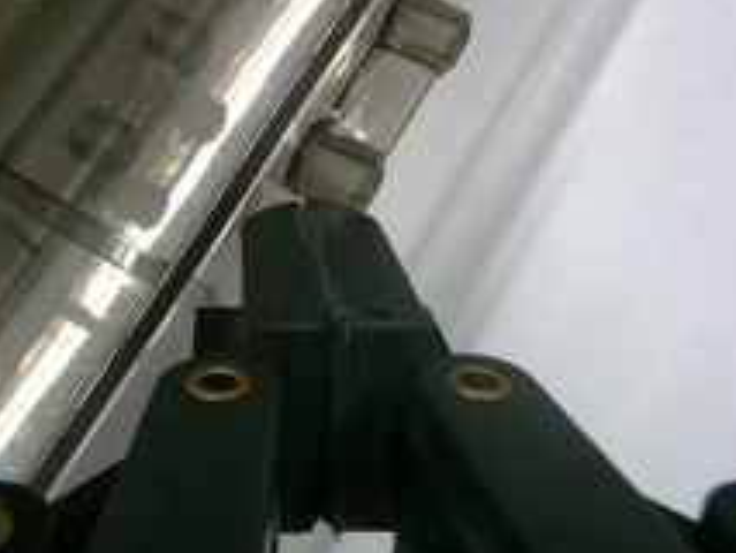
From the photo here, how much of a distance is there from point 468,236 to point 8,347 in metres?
0.095

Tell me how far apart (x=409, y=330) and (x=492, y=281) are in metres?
0.072

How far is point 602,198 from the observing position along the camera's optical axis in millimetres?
161

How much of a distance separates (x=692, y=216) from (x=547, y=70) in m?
0.042

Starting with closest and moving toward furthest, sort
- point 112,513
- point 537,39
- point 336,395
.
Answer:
point 112,513, point 336,395, point 537,39

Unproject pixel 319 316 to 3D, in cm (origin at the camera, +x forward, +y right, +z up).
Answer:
(8.6, -0.6, -0.5)

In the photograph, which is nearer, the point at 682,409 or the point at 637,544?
the point at 637,544

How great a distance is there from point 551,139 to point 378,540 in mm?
89

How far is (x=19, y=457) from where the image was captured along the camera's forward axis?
127mm

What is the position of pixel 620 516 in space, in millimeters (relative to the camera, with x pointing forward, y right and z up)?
(63, 20, -19)

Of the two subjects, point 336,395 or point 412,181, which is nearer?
point 336,395

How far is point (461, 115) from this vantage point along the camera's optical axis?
166 millimetres

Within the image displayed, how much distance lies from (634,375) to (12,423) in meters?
0.118

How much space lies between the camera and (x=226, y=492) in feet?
0.202

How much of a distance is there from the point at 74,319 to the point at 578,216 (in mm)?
104

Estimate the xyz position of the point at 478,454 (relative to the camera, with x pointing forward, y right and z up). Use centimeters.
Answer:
(6.9, 1.0, -1.6)

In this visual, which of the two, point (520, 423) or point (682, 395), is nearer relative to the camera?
point (520, 423)

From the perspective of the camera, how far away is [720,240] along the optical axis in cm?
15.9

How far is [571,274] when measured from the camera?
155 mm

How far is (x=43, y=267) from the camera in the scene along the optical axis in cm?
14.4

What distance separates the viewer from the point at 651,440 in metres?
0.145

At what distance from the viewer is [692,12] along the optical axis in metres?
0.177

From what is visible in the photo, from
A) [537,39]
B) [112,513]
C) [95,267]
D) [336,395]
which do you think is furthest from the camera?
[537,39]
